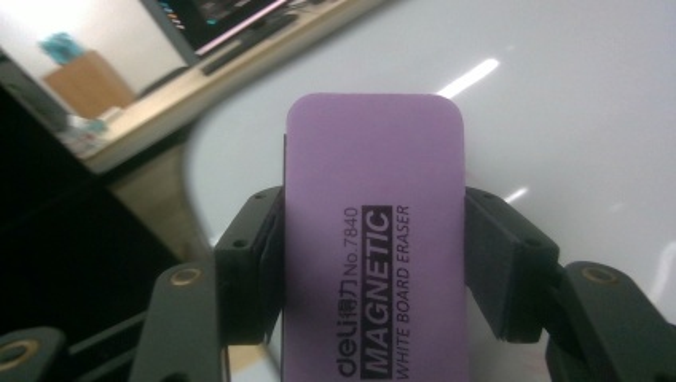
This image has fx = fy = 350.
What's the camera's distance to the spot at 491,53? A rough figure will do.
About 12 centimeters.
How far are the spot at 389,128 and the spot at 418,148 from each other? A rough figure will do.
About 1 centimeter.
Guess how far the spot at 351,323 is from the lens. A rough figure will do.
About 9 centimeters.
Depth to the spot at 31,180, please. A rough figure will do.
About 90 centimeters.
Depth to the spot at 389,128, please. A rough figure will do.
About 9 centimeters.
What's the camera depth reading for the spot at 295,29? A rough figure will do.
About 123 centimeters.
